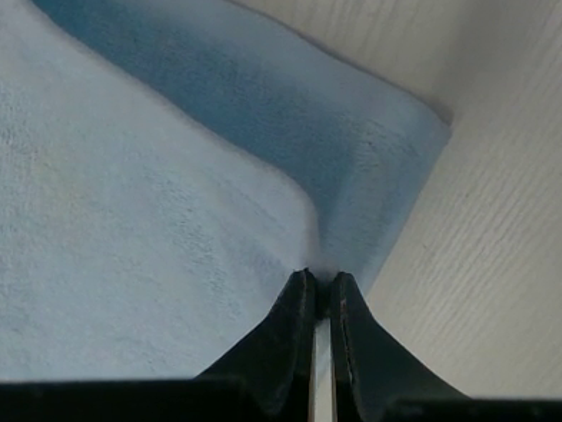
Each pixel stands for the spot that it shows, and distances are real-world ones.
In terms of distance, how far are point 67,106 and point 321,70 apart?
0.309ft

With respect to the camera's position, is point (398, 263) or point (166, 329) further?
point (166, 329)

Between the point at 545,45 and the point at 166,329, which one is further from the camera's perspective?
the point at 166,329

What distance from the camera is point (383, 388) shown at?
7.4 cm

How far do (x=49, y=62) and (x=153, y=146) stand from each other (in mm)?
44

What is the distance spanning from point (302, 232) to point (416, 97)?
6.0 centimetres

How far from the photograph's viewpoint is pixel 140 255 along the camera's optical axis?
236mm

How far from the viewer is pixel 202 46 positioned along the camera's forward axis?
18.1 centimetres

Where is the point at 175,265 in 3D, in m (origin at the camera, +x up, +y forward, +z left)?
(-0.022, 0.231, 0.042)

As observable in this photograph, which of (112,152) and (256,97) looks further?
(112,152)

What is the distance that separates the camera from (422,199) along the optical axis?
0.188m

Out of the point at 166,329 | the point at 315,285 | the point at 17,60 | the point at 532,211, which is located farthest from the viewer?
the point at 166,329

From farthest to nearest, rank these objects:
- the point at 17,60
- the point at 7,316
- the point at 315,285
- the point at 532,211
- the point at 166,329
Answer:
the point at 7,316
the point at 166,329
the point at 17,60
the point at 532,211
the point at 315,285

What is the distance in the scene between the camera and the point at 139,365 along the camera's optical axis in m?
0.274

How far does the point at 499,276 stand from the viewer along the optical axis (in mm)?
194

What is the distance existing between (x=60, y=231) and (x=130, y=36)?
95mm

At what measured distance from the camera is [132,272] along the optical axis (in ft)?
0.796

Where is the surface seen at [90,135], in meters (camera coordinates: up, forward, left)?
(0.028, 0.211, 0.069)

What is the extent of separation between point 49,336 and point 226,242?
0.125 m

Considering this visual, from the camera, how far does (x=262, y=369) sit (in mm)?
83

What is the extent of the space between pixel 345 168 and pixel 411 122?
0.027m

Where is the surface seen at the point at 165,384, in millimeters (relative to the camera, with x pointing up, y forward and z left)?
(-11, 35, 7)

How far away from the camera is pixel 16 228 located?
0.818 feet
